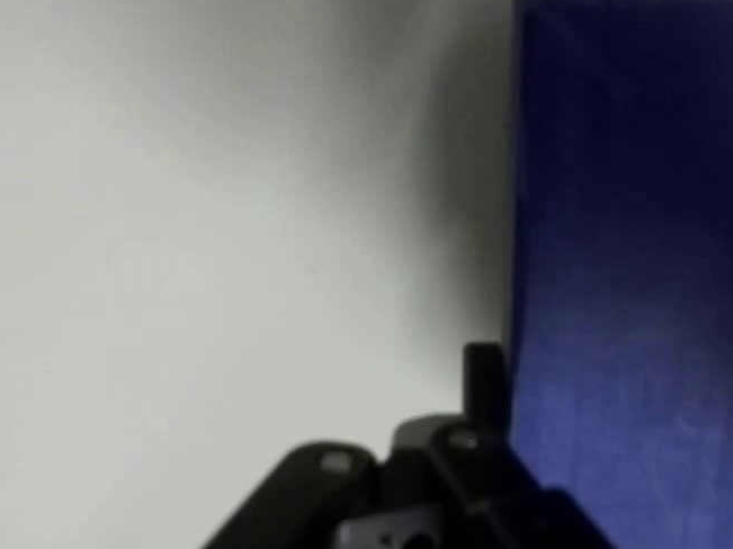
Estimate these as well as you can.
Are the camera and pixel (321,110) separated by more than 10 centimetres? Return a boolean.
True
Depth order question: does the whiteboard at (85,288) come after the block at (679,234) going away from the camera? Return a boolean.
True
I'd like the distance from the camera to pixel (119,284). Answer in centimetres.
19 centimetres.
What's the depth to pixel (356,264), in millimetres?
179 millimetres.
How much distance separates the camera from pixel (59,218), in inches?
7 inches.
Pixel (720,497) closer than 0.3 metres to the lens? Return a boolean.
True
